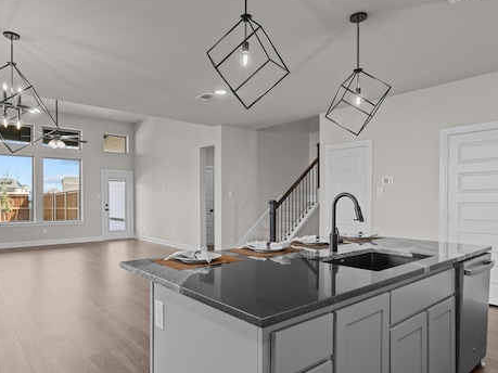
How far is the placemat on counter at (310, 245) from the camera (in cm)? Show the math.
Endpoints: (290, 244), (328, 246)
Physical size ≈ 27.2 cm
Size in the image = √((328 - 290)² + (246 - 244)²) = 38 px
Focal length ≈ 360 px
Distance from the camera = focal length · physical size / size in the image = 360 · 27.2 / 38 = 257.7 cm
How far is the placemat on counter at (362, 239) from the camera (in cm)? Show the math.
Endpoints: (339, 238), (381, 238)
Physical size ≈ 34.6 cm
Size in the image = 381 - 339 = 42 px
Distance from the camera = focal length · physical size / size in the image = 360 · 34.6 / 42 = 296.6 cm
